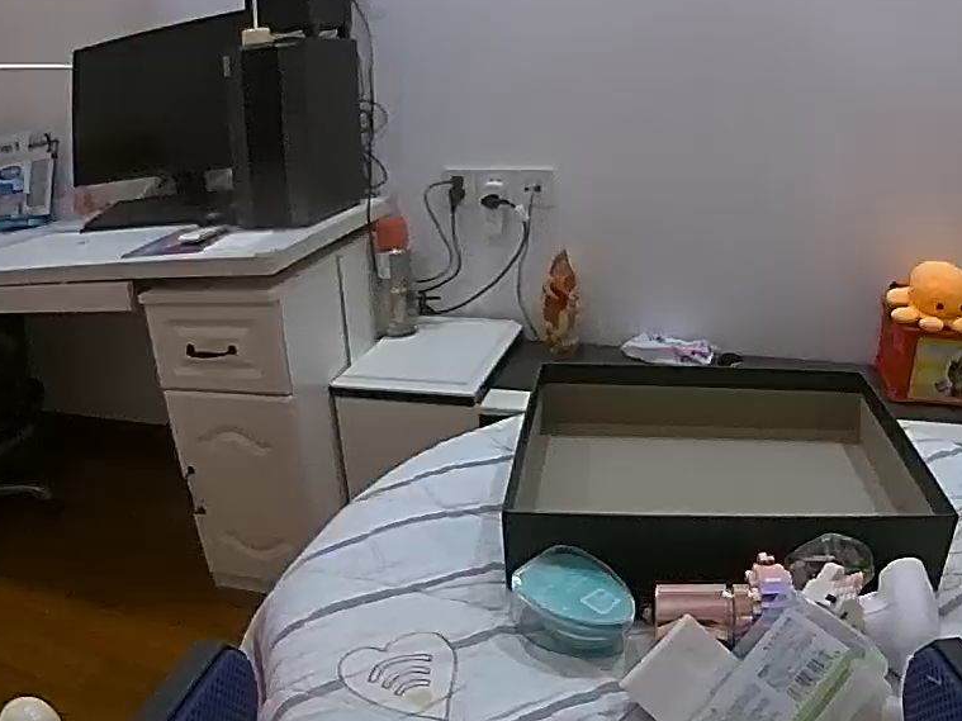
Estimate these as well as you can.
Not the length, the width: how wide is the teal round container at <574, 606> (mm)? About 72 mm, judging by the image.
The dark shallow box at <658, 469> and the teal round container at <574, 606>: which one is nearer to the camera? The teal round container, by the look of it.
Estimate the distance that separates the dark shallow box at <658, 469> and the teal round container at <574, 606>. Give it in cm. Just about 21.4 cm.
